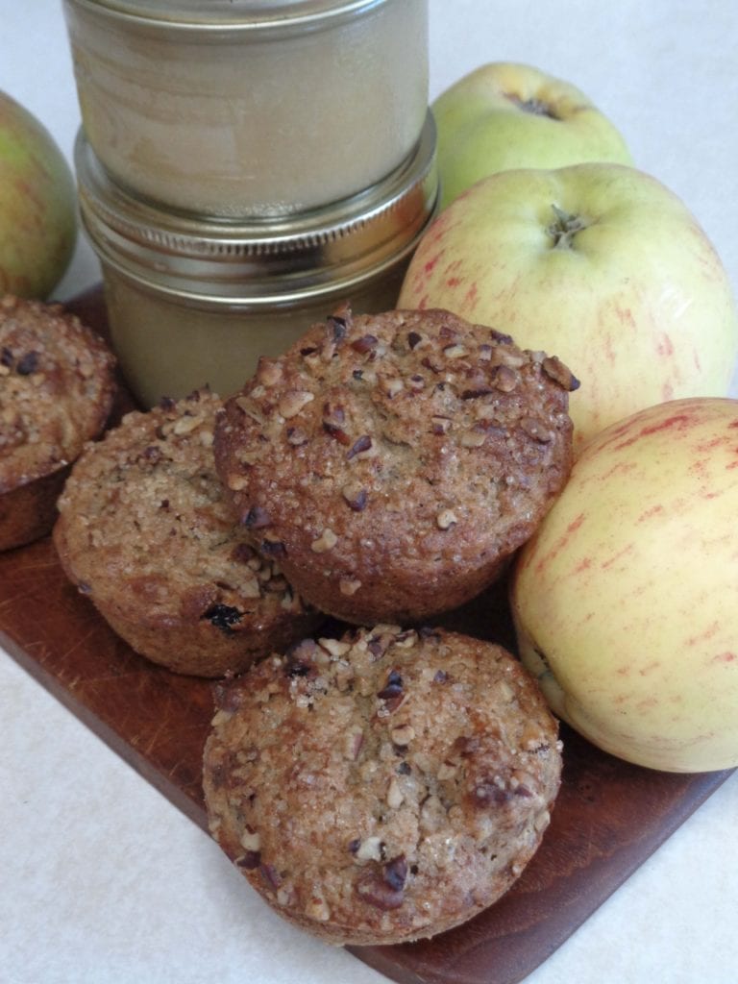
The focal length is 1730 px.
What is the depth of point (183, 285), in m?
0.42
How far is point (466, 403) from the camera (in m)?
0.37
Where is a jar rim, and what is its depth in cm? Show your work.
Position in the image: (260, 238)
Endpoints: (92, 241), (426, 223)
Size in the image = sqrt((426 - 92)^2 + (241 - 223)^2) = 334 px
Actual size: about 8.1 cm
Distance from the camera = focal length * actual size / size in the image = 1730 * 8.1 / 334 = 42.0 cm
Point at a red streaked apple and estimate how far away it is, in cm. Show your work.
Position in the image: (517, 125)
Endpoints: (438, 129), (611, 123)
Size in the image = sqrt((611 - 438)^2 + (129 - 123)^2) = 173 px
Actual size: about 4.8 cm
Distance from the camera = focal length * actual size / size in the image = 1730 * 4.8 / 173 = 48.0 cm
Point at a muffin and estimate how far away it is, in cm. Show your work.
Position in the image: (396, 460)
Endpoints: (236, 502), (567, 413)
Size in the image = sqrt((567 - 236)^2 + (502 - 413)^2) = 343 px
Actual size: about 7.3 cm
Distance from the camera = focal length * actual size / size in the image = 1730 * 7.3 / 343 = 36.8 cm
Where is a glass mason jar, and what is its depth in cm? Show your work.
Position in the image: (243, 272)
Endpoints: (108, 307), (429, 221)
Size in the image = sqrt((429 - 108)^2 + (307 - 221)^2) = 332 px
Actual size: about 8.3 cm
Distance from the camera = focal length * actual size / size in the image = 1730 * 8.3 / 332 = 43.3 cm
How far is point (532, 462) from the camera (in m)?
0.37
